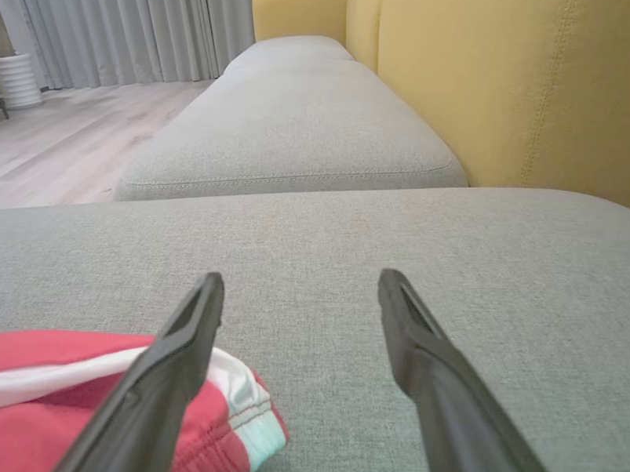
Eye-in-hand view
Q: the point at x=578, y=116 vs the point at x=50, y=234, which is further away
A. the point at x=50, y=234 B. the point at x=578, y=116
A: B. the point at x=578, y=116
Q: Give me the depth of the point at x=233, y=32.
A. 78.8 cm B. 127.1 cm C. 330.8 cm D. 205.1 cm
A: C. 330.8 cm
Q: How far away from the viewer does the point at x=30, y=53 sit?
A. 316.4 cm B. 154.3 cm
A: A. 316.4 cm
